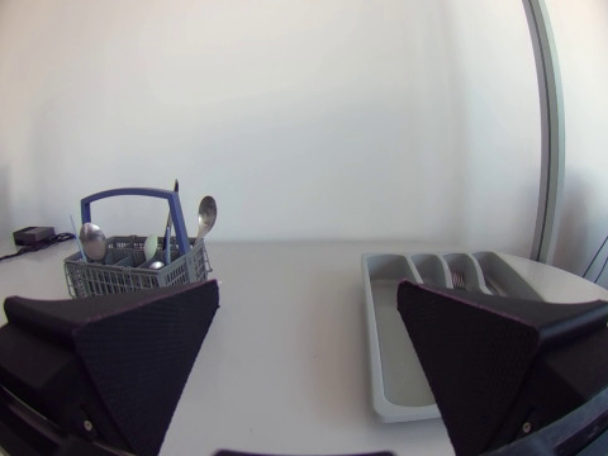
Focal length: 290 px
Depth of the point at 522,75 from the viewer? 632 mm
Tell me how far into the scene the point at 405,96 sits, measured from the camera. 703 mm
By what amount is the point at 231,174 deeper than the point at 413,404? 554 mm
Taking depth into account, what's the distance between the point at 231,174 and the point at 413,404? 726 mm
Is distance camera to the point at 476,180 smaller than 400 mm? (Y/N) N
